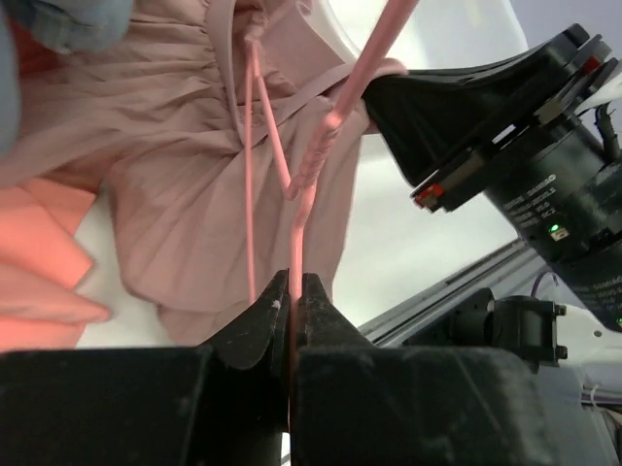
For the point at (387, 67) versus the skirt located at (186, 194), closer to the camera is the point at (387, 67).
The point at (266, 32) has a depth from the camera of 27.8 cm.
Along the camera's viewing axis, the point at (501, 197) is 20.0 cm out.
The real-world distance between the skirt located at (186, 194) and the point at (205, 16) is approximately 13.6 cm.
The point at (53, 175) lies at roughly 31.1 cm from the camera.
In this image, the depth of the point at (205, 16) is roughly 28.5 cm.
